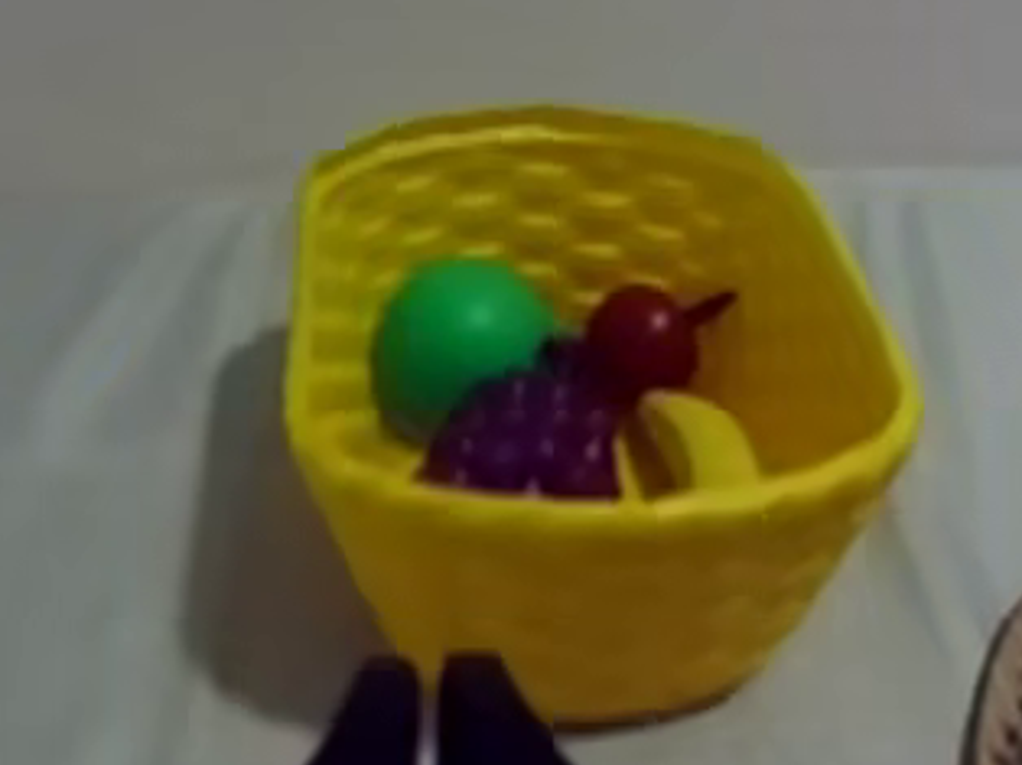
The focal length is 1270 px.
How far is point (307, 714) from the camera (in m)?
0.41
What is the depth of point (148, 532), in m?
0.49
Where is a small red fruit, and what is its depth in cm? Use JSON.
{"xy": [639, 330], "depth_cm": 49.5}
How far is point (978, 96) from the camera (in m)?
0.65
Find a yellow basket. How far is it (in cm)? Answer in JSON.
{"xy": [607, 600], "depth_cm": 34.9}
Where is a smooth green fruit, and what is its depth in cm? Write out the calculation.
Position in the image: (460, 333)
Endpoints: (374, 385), (526, 279)
Span in the image = sqrt((526 - 374)^2 + (385 - 279)^2) = 185 px
Real span: about 7.3 cm
Depth = focal length * real span / span in the image = 1270 * 7.3 / 185 = 50.1 cm
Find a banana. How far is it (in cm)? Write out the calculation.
Position in the image: (704, 447)
Endpoints: (657, 458), (738, 423)
Span in the image = sqrt((738 - 657)^2 + (458 - 423)^2) = 88 px
Real span: about 3.3 cm
Depth = focal length * real span / span in the image = 1270 * 3.3 / 88 = 47.6 cm
